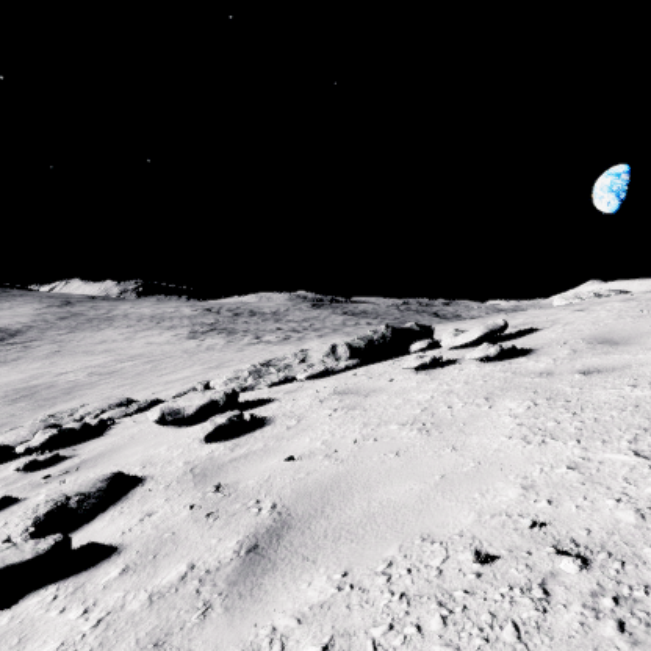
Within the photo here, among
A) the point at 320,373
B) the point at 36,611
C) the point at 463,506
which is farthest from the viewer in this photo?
the point at 320,373

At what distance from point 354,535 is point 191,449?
3.12m

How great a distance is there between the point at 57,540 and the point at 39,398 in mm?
16593

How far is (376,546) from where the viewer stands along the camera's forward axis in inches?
84.4

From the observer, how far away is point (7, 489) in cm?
558

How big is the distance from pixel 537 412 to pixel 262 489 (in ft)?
6.22

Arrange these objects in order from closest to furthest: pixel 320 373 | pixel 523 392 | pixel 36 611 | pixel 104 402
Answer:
pixel 36 611
pixel 523 392
pixel 320 373
pixel 104 402

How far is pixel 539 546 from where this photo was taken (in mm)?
1804

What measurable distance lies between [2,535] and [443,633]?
373cm

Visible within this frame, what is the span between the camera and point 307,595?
6.33ft

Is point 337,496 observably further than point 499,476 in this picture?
Yes

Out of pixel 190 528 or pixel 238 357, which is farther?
pixel 238 357

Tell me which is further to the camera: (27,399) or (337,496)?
(27,399)

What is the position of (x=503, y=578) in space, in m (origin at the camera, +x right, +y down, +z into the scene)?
(0.61, 0.88, 1.69)

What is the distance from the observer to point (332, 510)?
104 inches

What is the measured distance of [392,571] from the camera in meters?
1.92

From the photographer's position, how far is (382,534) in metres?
2.24

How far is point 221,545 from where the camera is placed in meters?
2.61

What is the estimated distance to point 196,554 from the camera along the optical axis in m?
2.58

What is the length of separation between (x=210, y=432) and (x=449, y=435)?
104 inches

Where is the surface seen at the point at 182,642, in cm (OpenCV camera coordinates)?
(-53, 119, 186)

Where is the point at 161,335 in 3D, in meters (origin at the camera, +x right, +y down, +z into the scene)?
(-14.67, 1.06, 45.63)

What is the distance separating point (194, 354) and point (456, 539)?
25.9 m
